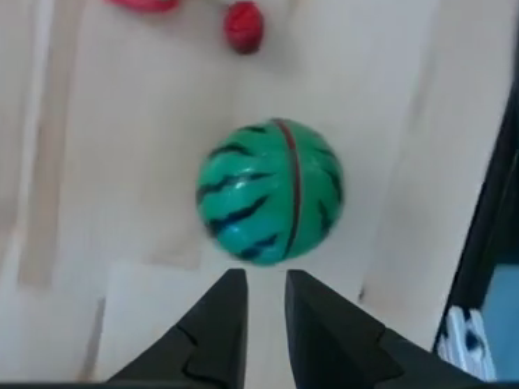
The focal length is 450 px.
If you scatter-plot the objects' pixel coordinates on matplotlib's default y-up axes without inverting them, which of the watermelon ball @ (x=269, y=191) or the small red berry @ (x=243, y=23) is plotted higher?

the watermelon ball

Moving your eyes downward from the top of the picture, which do you hit first: the watermelon ball @ (x=269, y=191) or the small red berry @ (x=243, y=23)?

the small red berry

